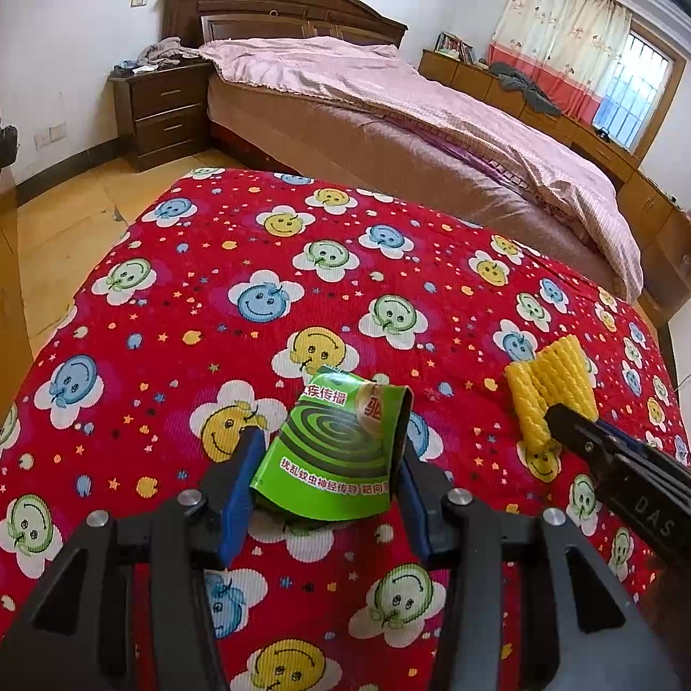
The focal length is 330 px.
- How far does the camera sit from the green carton scrap?
[A] 165 millimetres [B] 266 millimetres [C] 64 millimetres [D] 103 millimetres
- [D] 103 millimetres
- How far does the camera sit from the bed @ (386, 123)?
[A] 797 millimetres [B] 1481 millimetres [C] 429 millimetres [D] 231 millimetres
- [A] 797 millimetres
- How far does the camera sit from the dark nightstand?
[A] 4806 millimetres [B] 1077 millimetres [C] 1774 millimetres [D] 2919 millimetres
- [B] 1077 millimetres
